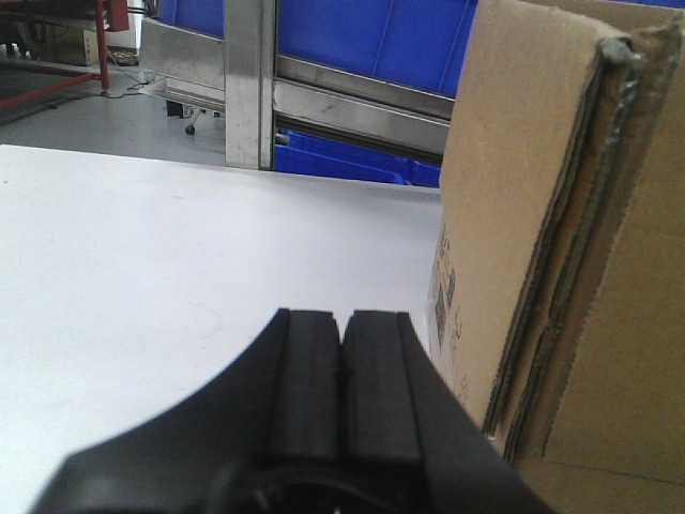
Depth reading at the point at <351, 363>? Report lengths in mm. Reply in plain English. 90 mm, roughly.
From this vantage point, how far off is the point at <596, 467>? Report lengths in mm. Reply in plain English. 186 mm or so.
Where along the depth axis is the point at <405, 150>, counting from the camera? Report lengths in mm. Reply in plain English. I'd say 752 mm.
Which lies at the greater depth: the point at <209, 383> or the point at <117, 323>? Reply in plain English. Looks like the point at <117, 323>.
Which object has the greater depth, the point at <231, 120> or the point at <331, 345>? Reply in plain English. The point at <231, 120> is more distant.
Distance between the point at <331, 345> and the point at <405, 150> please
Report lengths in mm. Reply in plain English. Around 679 mm.
